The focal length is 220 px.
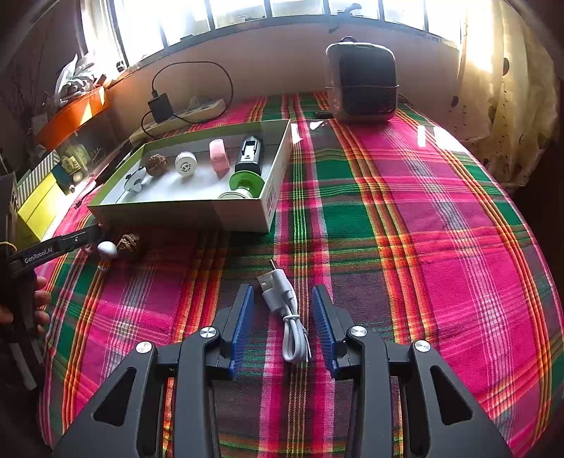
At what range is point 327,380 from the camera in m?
0.10

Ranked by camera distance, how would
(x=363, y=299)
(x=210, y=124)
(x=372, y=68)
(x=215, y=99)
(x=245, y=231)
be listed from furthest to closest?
(x=215, y=99) → (x=210, y=124) → (x=372, y=68) → (x=245, y=231) → (x=363, y=299)

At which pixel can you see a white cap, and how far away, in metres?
(186, 164), 0.232 metres

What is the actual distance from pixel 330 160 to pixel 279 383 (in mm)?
215

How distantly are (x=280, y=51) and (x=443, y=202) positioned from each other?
19.14 inches

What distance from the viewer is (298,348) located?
0.10 m

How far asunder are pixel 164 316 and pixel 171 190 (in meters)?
0.16

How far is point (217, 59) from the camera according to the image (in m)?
0.39

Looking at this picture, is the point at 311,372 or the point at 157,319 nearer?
the point at 311,372

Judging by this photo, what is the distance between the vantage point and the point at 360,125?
28.5 cm

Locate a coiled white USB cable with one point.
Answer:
(286, 310)

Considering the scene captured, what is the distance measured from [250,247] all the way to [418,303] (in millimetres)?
126

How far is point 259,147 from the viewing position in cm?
22.6

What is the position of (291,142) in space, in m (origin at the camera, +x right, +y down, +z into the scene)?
(0.013, -0.112, 0.241)

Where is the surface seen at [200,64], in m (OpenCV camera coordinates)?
(-0.203, -0.436, 0.394)

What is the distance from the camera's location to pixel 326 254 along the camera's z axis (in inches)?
5.88

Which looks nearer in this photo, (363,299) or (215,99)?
(363,299)

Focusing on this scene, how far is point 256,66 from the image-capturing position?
409 mm

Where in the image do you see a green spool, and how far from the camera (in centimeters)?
(247, 183), 17.1 centimeters

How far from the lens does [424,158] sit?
215 mm
